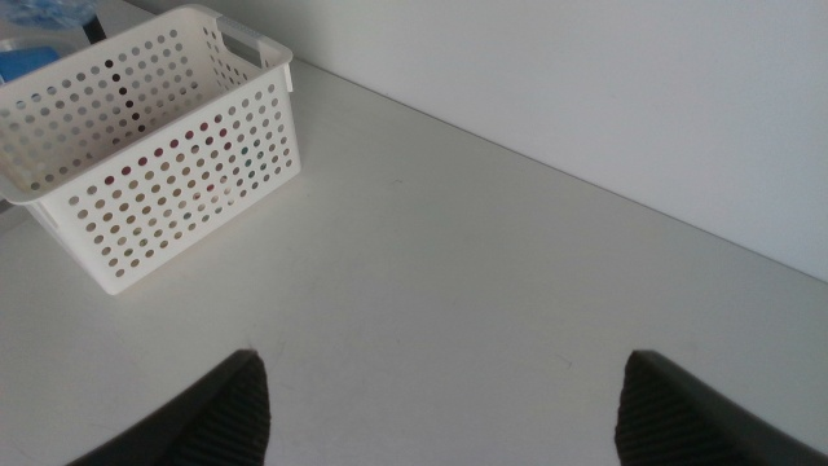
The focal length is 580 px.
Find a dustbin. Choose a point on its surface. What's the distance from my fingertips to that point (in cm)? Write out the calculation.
Where the fingertips would meet: at (446, 388), depth ≈ 11.9 cm
Dustbin: at (168, 143), depth ≈ 50.1 cm
Ahead = object depth − fingertip depth = 50.1 − 11.9 = 38.2 cm
Right of the fingertips ≈ -21.5 cm
Down from the fingertips ≈ -10.7 cm
Total distance = √(ahead² + right² + down²) = √(38.2² + (-21.5)² + (-10.7)²) = 45.1 cm
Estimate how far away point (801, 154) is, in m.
0.480
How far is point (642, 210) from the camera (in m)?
0.611
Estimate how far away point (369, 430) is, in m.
0.469
